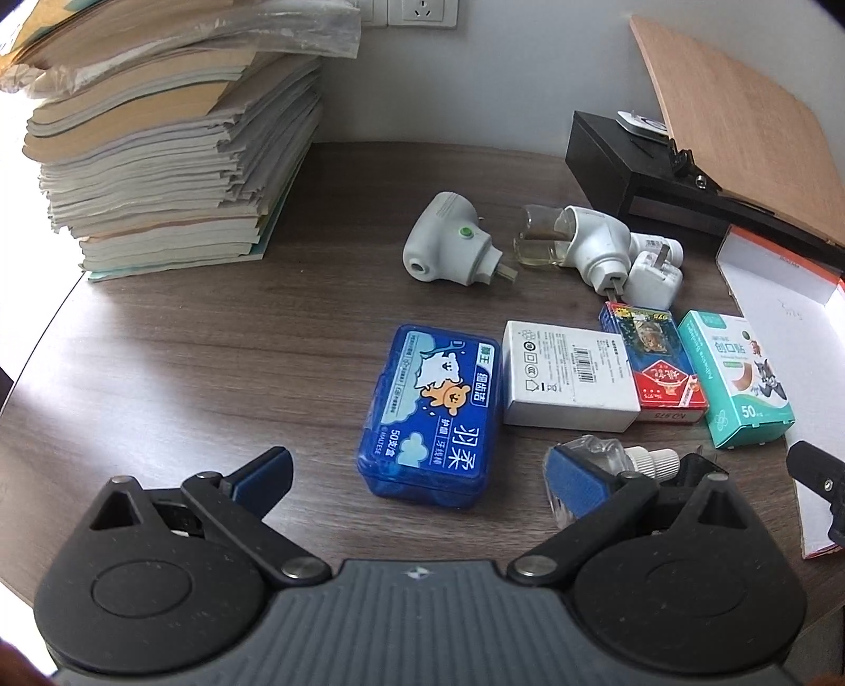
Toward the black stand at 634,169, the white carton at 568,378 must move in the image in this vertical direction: up.
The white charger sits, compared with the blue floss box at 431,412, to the right in the photo.
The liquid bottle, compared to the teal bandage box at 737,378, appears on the left side in the image.
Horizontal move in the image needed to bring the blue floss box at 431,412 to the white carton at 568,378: right.
